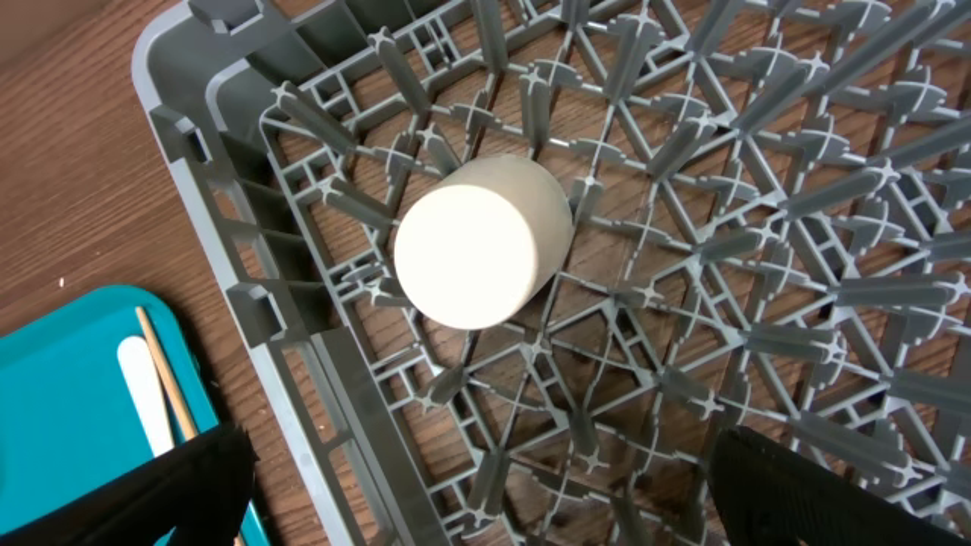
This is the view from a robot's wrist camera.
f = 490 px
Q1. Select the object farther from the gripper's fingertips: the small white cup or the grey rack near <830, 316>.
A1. The grey rack.

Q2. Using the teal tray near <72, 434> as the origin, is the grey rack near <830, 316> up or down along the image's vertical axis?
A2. Up.

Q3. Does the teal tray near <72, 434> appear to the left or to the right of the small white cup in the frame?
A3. Left.

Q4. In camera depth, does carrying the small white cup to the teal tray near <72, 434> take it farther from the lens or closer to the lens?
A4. Farther.

